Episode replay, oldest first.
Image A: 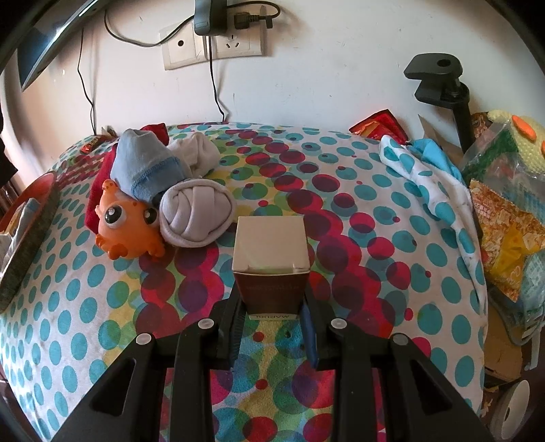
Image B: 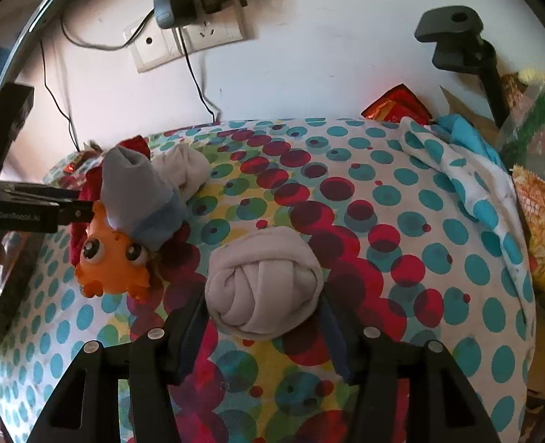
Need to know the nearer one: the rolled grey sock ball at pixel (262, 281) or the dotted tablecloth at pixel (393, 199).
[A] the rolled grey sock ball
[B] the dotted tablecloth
A
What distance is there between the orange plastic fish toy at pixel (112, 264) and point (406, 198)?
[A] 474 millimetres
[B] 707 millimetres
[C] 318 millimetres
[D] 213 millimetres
D
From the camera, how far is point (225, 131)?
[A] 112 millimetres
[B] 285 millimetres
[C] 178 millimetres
B
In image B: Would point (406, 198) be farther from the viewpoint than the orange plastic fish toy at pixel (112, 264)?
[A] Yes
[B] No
A
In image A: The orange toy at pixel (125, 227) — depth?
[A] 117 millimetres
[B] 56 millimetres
A
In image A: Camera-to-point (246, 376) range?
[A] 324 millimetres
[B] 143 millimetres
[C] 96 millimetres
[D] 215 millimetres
C
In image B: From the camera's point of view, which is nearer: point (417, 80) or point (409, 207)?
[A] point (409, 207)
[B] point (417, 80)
A
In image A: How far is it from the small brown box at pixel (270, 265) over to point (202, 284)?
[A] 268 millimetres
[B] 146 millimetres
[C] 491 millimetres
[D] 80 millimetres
D
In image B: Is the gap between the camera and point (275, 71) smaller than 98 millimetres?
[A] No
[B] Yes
A
